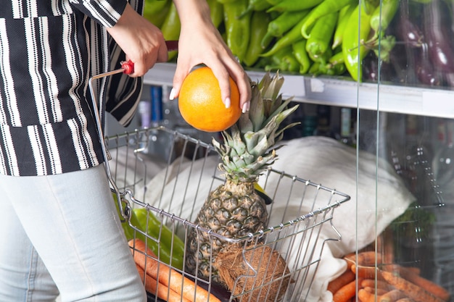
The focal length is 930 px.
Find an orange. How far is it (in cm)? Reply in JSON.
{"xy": [207, 102], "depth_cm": 129.7}
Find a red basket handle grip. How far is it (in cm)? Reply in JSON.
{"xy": [130, 64], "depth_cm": 128.0}
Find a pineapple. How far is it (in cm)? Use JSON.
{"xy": [239, 177], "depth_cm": 148.8}
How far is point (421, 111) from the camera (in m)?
1.445
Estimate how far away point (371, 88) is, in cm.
145.2
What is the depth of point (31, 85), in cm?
123.5
